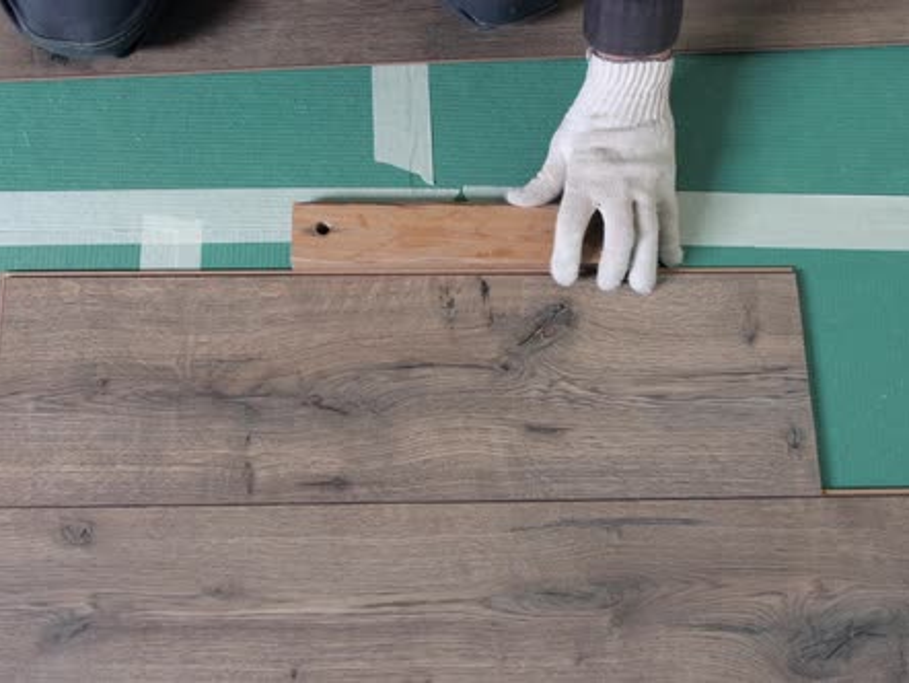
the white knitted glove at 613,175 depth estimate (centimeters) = 96
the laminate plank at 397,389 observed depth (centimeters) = 97
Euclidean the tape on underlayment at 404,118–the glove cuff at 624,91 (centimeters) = 21
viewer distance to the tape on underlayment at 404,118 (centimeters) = 106
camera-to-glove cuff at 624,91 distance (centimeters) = 97
